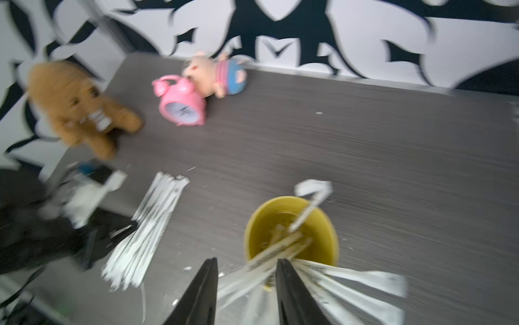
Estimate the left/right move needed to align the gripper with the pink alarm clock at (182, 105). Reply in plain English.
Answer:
For the pink alarm clock at (182, 105): 16.7 cm to the left.
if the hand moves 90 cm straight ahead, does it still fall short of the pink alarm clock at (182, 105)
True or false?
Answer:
false
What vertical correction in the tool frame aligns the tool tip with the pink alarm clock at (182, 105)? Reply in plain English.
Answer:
Roughly 0.8 cm up.
